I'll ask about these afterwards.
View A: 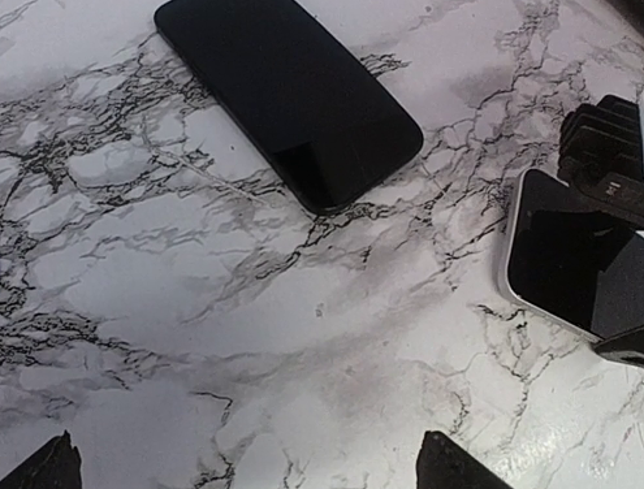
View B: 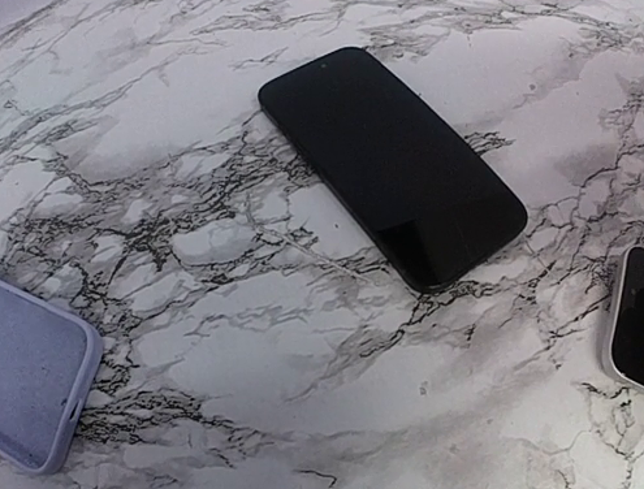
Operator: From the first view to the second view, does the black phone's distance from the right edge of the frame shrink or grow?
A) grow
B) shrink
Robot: B) shrink
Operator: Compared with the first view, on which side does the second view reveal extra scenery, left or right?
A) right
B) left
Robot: B) left
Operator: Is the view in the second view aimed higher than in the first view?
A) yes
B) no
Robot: A) yes
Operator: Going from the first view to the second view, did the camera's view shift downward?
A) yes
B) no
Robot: B) no
